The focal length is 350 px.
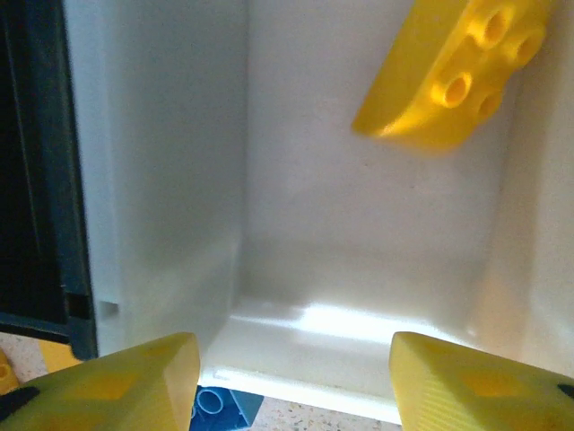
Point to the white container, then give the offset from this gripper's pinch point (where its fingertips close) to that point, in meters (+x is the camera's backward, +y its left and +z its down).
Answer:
(359, 233), offset (-0.050, -0.027, -0.029)

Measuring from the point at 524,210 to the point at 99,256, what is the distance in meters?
0.123

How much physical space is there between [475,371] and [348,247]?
0.262ft

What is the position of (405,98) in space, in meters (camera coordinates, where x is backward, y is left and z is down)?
(-0.112, -0.038, -0.039)

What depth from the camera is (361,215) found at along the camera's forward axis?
0.463ft

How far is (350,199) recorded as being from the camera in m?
0.140

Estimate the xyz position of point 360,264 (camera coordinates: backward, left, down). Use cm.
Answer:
(-14.7, -3.0, 1.9)

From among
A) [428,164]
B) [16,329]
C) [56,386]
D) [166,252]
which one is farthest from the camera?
[16,329]

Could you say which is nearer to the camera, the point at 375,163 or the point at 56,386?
the point at 56,386

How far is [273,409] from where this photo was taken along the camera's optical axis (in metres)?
0.179

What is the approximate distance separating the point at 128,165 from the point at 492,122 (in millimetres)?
118

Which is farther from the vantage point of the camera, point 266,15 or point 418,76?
point 266,15

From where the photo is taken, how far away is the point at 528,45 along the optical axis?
10.3 centimetres

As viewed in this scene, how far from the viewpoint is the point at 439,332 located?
14.6 cm

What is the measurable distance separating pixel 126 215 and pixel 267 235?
0.075 m

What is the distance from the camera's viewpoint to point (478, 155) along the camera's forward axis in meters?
0.126

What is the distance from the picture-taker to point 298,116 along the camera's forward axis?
13.7 cm

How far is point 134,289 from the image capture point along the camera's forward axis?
0.295ft

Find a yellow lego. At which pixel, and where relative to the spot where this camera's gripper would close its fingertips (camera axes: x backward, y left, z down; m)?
[457,75], offset (-0.010, -0.049, -0.077)
